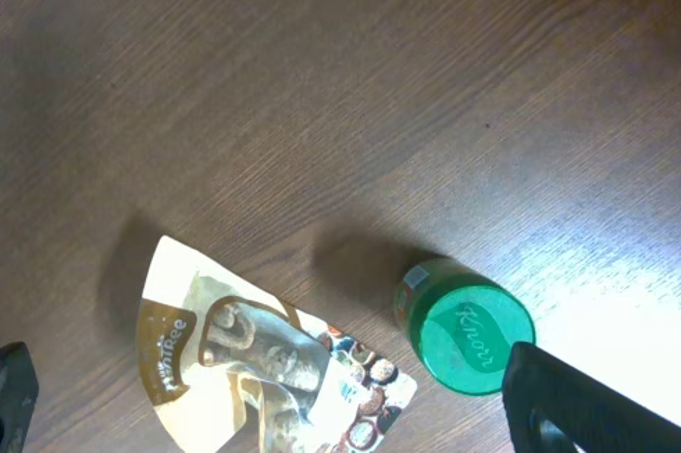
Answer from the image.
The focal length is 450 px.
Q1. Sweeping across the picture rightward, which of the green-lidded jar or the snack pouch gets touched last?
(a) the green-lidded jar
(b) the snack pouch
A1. a

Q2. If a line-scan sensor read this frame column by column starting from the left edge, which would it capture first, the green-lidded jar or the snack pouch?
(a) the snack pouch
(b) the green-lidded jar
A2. a

